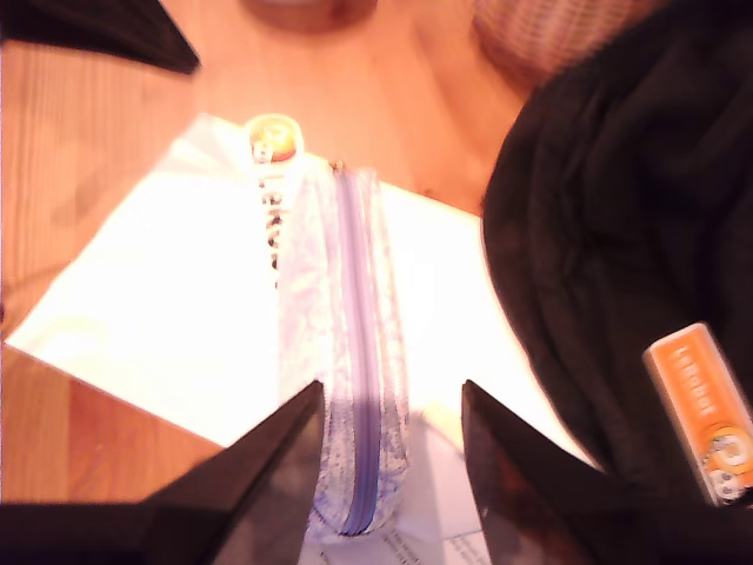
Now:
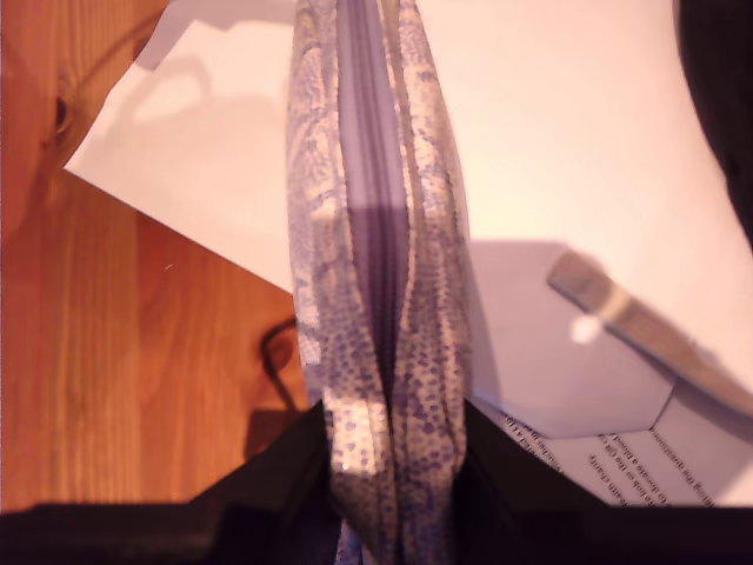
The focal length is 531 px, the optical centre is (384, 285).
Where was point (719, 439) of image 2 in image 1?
hidden
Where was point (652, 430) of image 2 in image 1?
hidden
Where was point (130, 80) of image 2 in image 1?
[65, 288]
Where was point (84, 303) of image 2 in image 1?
[13, 487]
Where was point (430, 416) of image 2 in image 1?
moved
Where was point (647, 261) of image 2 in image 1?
hidden
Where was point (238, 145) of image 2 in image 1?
[164, 337]
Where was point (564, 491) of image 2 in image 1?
on the gripper
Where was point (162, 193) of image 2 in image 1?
[94, 381]
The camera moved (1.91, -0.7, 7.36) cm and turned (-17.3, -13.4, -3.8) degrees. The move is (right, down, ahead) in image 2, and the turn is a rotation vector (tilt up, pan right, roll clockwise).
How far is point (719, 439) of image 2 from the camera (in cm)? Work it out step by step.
Same point in image 1: hidden, so can't triangulate
Depth: about 20.1 cm
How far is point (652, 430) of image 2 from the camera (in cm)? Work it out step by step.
Same point in image 1: hidden, so can't triangulate
Depth: about 20.6 cm
